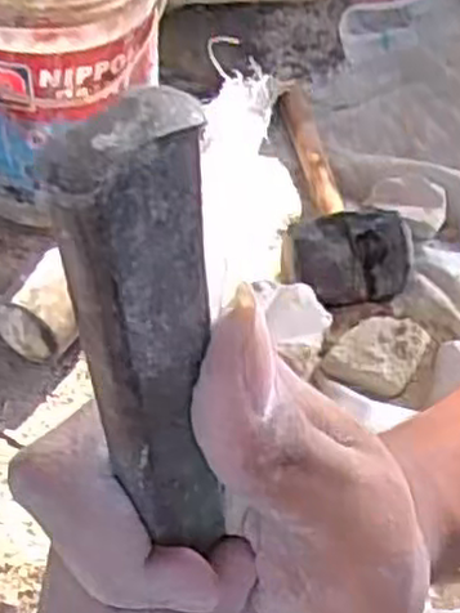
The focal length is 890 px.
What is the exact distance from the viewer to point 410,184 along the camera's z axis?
31.69 inches

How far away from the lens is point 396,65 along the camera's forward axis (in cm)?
95.2

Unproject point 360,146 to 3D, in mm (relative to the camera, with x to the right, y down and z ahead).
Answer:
(123, -145, 866)

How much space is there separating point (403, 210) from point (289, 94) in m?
0.16

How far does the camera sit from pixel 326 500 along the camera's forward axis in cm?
16.0

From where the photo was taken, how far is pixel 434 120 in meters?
0.86

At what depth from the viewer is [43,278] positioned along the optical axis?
0.65 meters

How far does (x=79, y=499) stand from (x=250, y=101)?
0.72 m

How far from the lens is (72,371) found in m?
0.67

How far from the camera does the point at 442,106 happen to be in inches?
34.18

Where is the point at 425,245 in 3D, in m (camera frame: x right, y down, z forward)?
(0.167, -0.049, 0.770)

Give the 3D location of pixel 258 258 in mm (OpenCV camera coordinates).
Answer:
(25, -38, 783)

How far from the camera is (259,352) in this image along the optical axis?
13.8 cm

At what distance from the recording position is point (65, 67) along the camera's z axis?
67.7 centimetres
